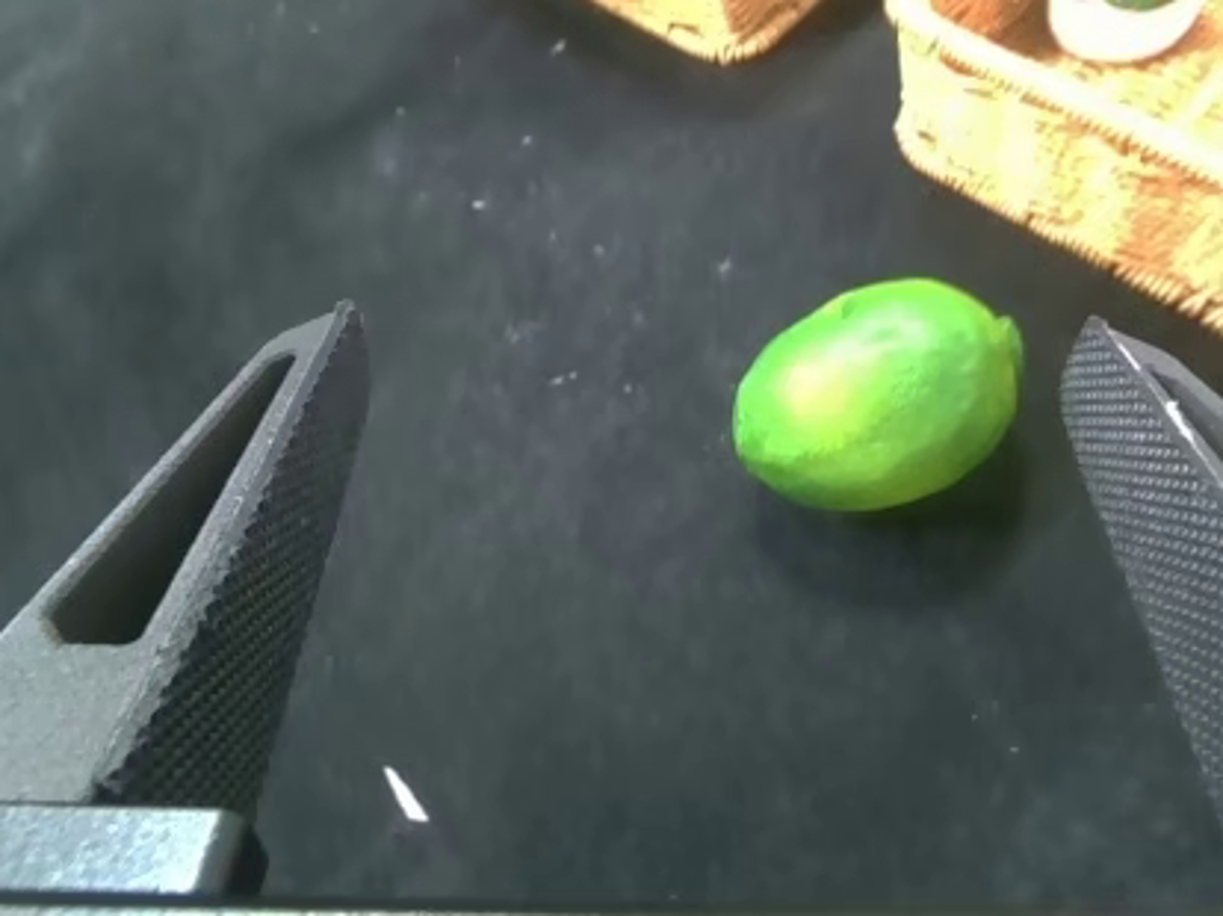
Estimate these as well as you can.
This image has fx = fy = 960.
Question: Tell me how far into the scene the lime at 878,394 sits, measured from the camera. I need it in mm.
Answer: about 256 mm

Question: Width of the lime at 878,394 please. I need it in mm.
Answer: about 60 mm

